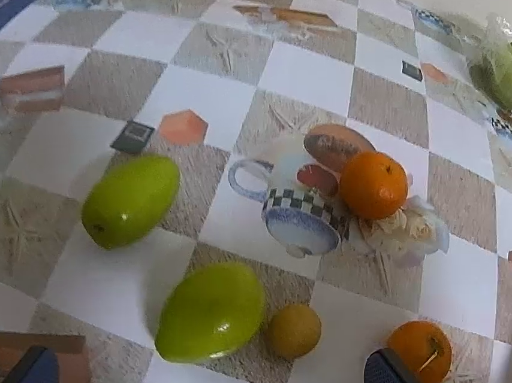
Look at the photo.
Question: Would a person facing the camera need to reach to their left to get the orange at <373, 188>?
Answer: yes

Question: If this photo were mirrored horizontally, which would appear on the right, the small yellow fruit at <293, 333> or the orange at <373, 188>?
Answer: the small yellow fruit

